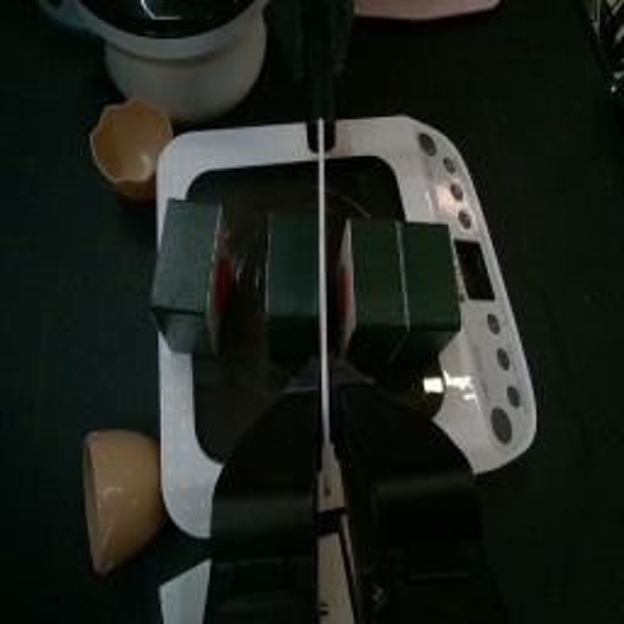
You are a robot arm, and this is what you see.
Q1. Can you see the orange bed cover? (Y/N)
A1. N

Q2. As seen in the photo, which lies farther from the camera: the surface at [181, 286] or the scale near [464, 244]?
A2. scale near [464, 244]

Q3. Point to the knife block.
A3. knife block not visible

